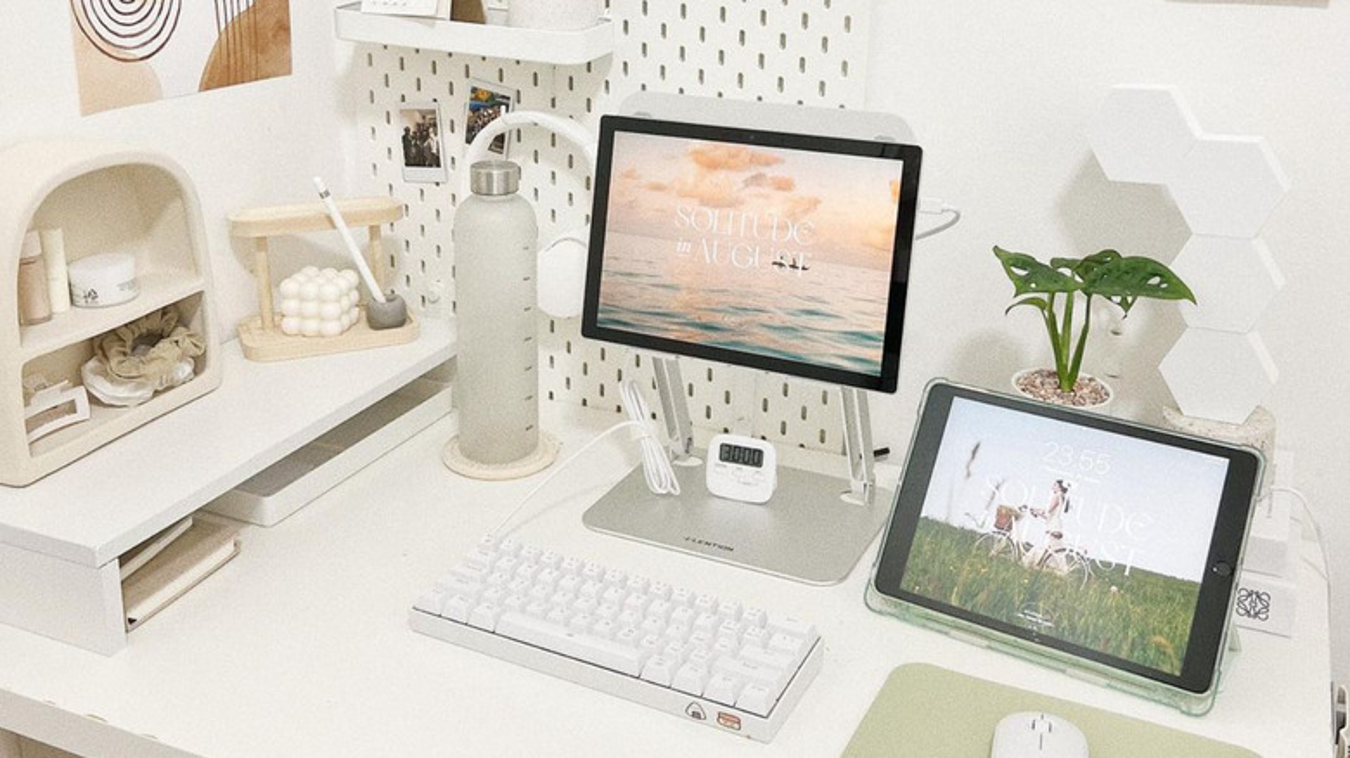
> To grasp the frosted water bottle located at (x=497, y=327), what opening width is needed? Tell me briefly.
0.2 ft wide.
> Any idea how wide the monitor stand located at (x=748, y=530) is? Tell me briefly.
Looks like 0.8 ft.
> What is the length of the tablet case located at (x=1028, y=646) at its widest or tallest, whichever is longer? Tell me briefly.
Looks like 0.8 ft.
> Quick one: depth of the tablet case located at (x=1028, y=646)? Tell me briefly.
Somewhere near 4.6 ft.
